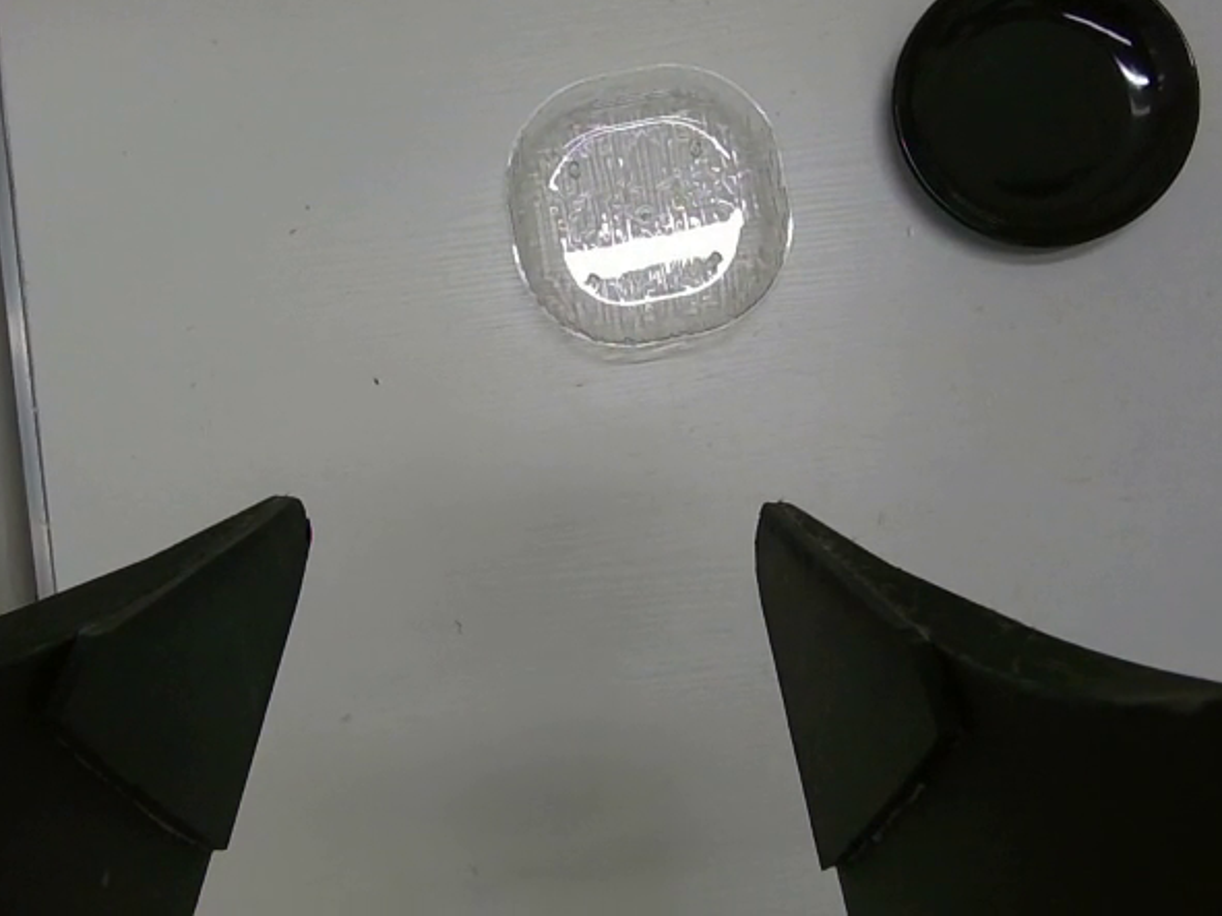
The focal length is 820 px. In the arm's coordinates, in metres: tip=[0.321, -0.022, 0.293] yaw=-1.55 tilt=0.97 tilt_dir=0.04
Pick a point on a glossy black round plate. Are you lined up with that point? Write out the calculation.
Glossy black round plate: pixel (1045, 100)
Spot straight below the gripper: (567, 501)
Offset right in the image ≈ 0.248 m
Offset up in the image ≈ 0.207 m
Image right, in the arm's axes = (cos(yaw), sin(yaw)) = (cos(-1.55), sin(-1.55)) = (0.021, -1.000)
Image up, in the arm's axes = (-sin(yaw), cos(yaw)) = (1.000, 0.021)
Move = offset right × image right + offset up × image up = 0.248 × (0.021, -1.000) + 0.207 × (1.000, 0.021) = (0.212, -0.244) m
Target = tip + move = (0.321, -0.022) + (0.212, -0.244) = (0.533, -0.266) m
Distance to move = √(0.212² + (-0.244)²) = 0.323 m
Lined up (within 0.02 m)? 0.323 ≥ 0.02, so no
